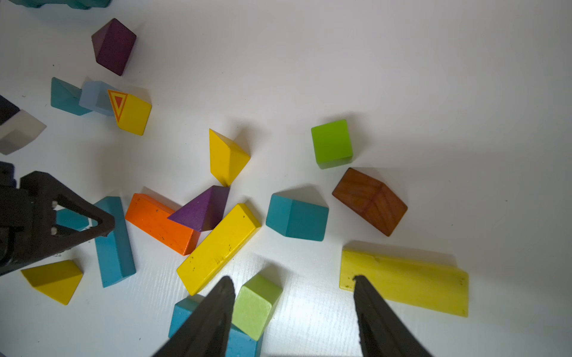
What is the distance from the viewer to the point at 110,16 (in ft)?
0.991

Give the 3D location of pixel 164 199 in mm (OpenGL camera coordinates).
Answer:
(-145, -26, -231)

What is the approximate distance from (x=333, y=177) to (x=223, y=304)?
13.7cm

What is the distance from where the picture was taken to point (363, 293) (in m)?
0.086

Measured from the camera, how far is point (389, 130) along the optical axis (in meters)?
0.186

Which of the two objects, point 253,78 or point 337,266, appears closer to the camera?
point 337,266

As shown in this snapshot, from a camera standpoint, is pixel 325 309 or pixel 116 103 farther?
pixel 116 103

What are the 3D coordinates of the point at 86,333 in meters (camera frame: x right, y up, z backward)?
(-0.231, -0.167, -0.227)

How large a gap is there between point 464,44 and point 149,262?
0.377 meters

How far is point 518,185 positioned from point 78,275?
45.3 centimetres

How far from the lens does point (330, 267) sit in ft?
0.595

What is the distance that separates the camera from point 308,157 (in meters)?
0.200

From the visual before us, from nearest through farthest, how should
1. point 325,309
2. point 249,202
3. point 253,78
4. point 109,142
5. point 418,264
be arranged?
point 418,264 → point 325,309 → point 249,202 → point 253,78 → point 109,142

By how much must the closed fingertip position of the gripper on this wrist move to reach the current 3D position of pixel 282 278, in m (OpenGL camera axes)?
(-0.007, -0.041, -0.094)

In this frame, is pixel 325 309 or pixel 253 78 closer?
pixel 325 309

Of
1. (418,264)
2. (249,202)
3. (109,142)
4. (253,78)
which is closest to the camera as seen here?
(418,264)

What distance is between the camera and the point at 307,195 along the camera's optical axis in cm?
19.5

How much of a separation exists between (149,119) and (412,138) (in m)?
0.300

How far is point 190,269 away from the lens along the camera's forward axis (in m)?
0.197

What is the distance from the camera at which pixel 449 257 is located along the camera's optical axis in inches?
6.36

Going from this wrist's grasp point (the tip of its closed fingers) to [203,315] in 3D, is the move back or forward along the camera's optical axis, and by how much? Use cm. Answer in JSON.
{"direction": "back", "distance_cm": 2.4}

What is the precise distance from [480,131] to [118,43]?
1.383 feet

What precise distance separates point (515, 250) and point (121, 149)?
41.1cm

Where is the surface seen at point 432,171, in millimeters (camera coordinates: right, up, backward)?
(123, 3, -173)

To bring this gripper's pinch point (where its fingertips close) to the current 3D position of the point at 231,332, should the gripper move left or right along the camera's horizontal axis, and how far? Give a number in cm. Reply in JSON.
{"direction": "left", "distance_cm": 5.3}

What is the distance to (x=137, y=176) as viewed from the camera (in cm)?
24.5

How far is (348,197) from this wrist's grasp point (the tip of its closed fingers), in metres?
0.097
